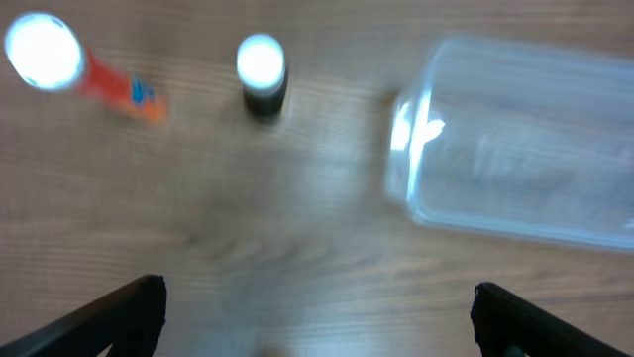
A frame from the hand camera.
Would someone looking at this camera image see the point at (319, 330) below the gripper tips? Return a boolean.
True.
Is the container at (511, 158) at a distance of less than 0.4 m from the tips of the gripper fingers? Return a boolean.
True
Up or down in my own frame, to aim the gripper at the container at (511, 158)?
Shift down.
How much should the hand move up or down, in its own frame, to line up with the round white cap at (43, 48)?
Go 0.061 m up.
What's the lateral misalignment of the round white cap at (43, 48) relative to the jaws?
Estimate: 0.140 m left.
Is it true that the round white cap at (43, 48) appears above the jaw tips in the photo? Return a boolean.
True.
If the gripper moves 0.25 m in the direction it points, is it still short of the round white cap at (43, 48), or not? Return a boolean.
False
